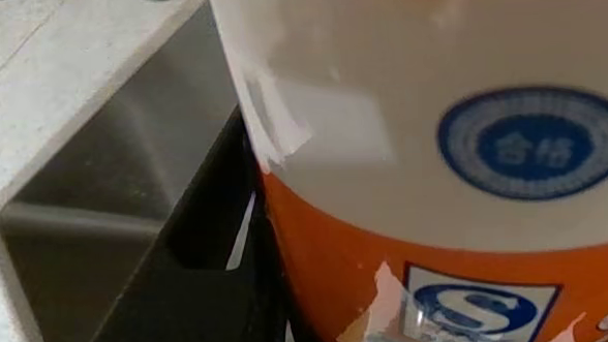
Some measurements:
Q: Is the spot at (185, 324) more distant from the camera than 40 mm? (yes/no)
A: yes
Q: Let me know the depth of the steel sink located at (125, 147).
A: about 552 mm
Q: What's the depth of the spot at (149, 25) in this frame?
A: about 497 mm
